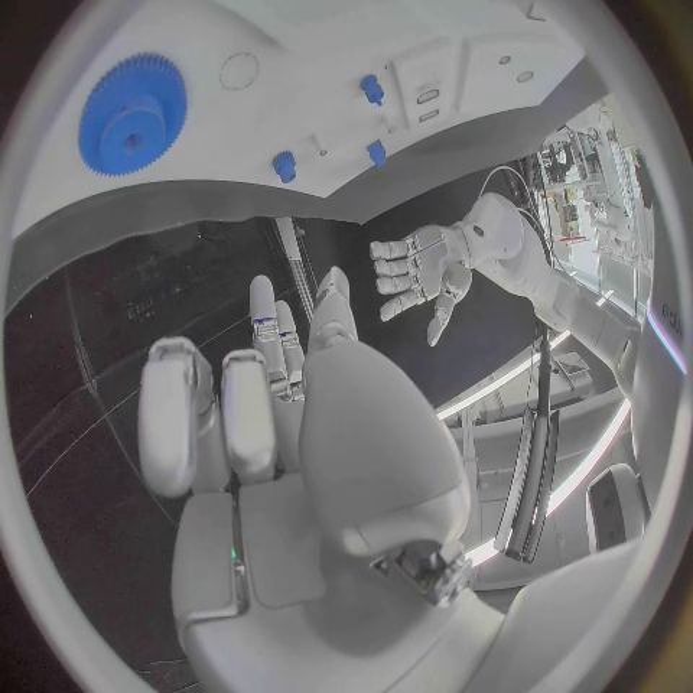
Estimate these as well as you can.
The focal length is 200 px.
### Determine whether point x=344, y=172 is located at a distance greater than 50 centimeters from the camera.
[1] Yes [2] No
2

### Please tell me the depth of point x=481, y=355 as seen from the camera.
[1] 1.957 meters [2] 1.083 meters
2

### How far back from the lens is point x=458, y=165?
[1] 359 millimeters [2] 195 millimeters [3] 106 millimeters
1

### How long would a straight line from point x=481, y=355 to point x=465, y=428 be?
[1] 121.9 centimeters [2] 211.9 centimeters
2

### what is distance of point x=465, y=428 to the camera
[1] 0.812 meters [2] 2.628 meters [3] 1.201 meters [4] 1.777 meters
2

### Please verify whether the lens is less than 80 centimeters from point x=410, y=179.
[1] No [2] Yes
2

